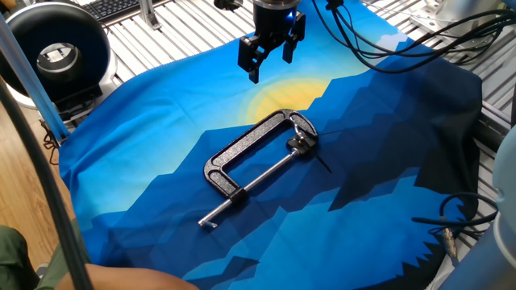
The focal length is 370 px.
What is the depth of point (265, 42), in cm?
66.2
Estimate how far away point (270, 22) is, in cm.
62.0
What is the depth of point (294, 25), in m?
0.713
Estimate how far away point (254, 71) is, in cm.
70.0
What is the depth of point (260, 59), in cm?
68.2
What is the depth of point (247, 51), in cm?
64.7
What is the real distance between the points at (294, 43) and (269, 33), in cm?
8.4
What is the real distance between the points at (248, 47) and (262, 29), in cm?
3.9
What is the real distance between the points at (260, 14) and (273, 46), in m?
0.078
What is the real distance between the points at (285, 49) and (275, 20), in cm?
13.2
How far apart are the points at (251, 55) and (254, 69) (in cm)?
4.6
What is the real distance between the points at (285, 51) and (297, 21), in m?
0.072
